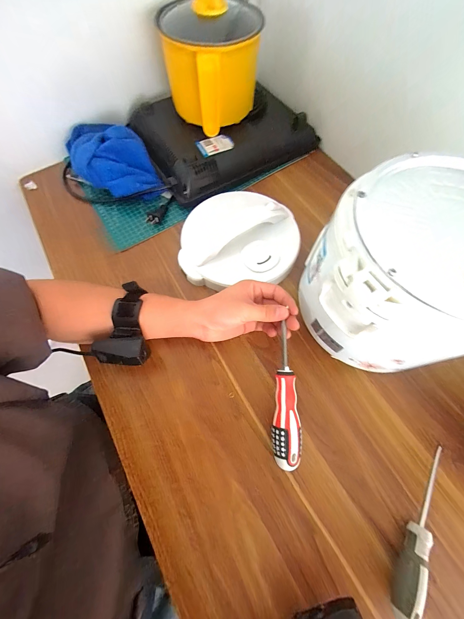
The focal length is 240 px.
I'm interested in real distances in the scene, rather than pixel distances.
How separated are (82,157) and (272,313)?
0.463m

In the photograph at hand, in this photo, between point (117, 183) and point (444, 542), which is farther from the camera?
point (117, 183)

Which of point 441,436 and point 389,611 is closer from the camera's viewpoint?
point 389,611

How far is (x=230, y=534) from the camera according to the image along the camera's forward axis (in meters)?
0.283

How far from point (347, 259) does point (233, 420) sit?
0.806 ft

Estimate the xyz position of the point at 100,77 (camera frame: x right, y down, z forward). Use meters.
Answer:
(-0.345, -0.608, 0.641)

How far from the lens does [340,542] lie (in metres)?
0.277

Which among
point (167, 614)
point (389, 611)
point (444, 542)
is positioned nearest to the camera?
point (389, 611)

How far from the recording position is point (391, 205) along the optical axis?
0.232 meters

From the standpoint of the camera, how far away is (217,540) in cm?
28.1

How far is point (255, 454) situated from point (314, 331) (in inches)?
6.93

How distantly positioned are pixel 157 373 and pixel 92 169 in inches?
15.89

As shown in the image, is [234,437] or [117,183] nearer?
[234,437]

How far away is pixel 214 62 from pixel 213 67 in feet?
0.033

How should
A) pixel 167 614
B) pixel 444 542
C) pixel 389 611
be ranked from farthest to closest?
pixel 167 614 > pixel 444 542 > pixel 389 611

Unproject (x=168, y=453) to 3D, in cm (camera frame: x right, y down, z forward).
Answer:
(-8.2, 18.6, 31.6)

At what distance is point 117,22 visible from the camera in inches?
16.89

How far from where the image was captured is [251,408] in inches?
13.26

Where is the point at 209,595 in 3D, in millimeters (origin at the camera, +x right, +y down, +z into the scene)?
(-24, 306, 262)

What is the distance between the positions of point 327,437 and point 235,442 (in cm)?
12.1

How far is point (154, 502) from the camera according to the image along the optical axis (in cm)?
29.6

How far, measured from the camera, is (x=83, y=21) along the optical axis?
46.3 cm

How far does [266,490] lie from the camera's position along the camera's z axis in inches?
11.65
